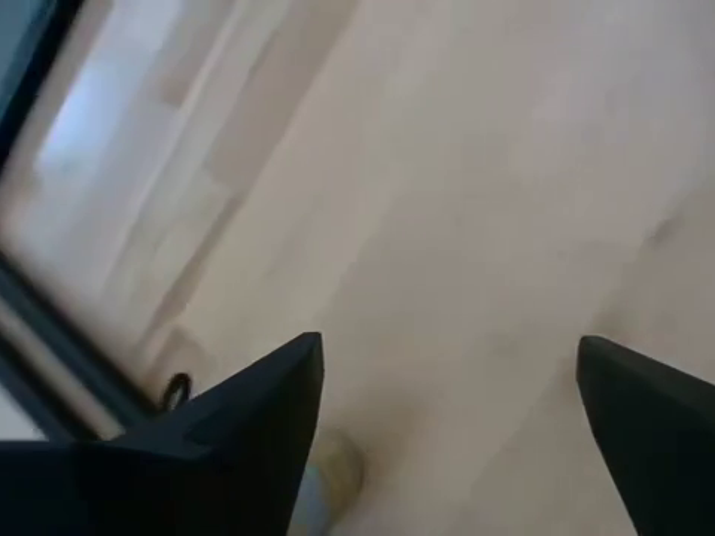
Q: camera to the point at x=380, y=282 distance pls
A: The point at x=380, y=282 sits about 0.306 meters away.
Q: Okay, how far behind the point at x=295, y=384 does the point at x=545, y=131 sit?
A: Close to 0.186 meters.
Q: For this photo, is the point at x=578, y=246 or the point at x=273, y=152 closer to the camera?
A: the point at x=578, y=246
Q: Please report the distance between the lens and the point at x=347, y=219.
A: It's about 0.316 meters away.
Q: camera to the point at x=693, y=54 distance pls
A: Close to 0.246 meters.
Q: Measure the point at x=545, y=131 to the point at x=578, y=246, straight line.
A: That's roughly 0.069 meters.
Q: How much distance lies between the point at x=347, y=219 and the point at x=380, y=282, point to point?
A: Estimated: 0.047 meters.
